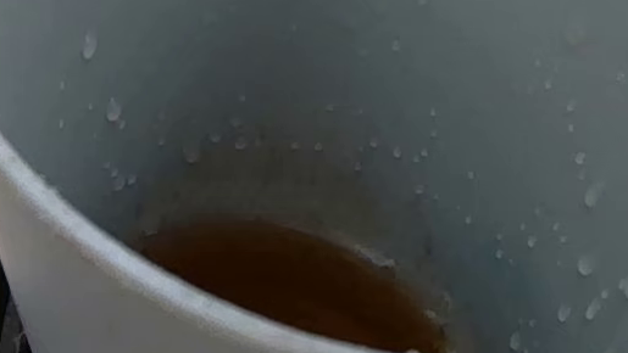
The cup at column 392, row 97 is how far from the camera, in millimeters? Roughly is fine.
111
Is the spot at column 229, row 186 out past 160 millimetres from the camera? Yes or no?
no
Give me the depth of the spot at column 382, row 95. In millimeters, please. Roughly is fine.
111
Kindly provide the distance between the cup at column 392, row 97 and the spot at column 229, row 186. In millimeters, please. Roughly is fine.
29
